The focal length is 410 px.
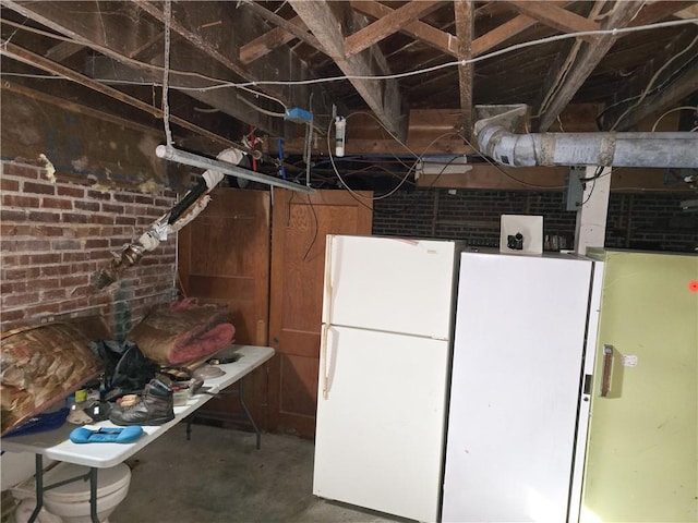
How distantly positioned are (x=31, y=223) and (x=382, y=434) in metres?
2.33

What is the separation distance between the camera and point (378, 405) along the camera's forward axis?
2.60 meters

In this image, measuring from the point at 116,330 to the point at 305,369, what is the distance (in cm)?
148

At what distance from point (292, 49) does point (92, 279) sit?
6.18 ft

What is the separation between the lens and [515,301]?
2344 mm

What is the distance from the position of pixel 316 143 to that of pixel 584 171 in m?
1.93

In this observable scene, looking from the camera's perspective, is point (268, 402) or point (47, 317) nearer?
point (47, 317)

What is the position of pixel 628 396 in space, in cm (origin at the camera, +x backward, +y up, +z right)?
(-222, -72, 150)

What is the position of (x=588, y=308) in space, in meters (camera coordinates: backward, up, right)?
(-2.26, -0.26, 1.30)

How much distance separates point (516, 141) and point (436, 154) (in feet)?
3.67

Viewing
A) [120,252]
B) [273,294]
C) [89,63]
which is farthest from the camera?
[273,294]

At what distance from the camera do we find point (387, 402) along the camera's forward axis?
8.46ft

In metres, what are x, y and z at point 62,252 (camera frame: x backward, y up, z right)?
(-2.43, 0.05, -1.68)

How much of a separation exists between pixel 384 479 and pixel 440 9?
8.49 feet

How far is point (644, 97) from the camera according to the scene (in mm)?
2361

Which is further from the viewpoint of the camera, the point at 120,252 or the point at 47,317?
the point at 120,252

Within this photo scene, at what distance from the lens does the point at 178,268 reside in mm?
3617

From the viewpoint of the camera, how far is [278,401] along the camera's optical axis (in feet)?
11.8

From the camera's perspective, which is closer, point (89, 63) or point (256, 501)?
point (89, 63)

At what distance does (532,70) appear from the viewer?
2.39 m

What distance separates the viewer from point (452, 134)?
311cm

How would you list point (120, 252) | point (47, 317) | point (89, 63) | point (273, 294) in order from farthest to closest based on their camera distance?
point (273, 294)
point (120, 252)
point (47, 317)
point (89, 63)

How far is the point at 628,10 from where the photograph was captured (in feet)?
4.25
